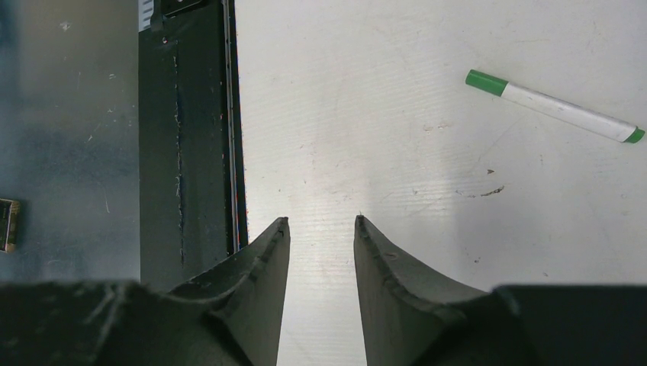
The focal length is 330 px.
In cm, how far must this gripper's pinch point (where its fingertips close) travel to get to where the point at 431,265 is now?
16.1

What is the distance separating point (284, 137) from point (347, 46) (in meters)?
0.107

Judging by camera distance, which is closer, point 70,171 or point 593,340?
point 593,340

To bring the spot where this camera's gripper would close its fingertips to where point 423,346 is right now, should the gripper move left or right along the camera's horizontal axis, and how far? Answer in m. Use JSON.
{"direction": "right", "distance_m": 0.018}

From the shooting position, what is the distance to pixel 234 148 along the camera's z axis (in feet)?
1.174

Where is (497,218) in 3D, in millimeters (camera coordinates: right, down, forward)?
(136, 26, 257)

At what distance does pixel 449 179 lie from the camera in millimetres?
273

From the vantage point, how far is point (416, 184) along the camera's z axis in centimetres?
28.2

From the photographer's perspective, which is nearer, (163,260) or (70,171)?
(163,260)

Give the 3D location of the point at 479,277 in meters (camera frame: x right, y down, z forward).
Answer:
(0.123, 0.072, 0.259)

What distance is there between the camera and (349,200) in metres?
0.303

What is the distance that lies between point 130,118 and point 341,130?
29.1 centimetres

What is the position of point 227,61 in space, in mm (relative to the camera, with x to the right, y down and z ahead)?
(-108, -140, 369)

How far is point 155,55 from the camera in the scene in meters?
0.412

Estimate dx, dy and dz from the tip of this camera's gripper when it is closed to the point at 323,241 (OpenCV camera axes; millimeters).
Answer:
(0, 34, 161)

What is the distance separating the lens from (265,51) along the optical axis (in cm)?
35.0

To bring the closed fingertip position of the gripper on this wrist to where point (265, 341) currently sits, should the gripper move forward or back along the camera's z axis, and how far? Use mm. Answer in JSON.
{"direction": "back", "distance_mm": 66}

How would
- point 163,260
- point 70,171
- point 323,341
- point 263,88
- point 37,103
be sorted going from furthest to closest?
point 37,103
point 70,171
point 163,260
point 263,88
point 323,341

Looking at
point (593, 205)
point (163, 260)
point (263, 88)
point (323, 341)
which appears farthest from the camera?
point (163, 260)

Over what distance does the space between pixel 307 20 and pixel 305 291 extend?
0.887 ft

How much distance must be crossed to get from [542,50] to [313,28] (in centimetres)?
20.4

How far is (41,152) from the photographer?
19.50 inches

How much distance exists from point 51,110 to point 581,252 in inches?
26.40

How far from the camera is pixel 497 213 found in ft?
0.845

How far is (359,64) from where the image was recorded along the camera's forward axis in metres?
0.309

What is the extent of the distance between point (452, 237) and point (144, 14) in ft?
1.503

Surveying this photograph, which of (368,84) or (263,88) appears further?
(263,88)
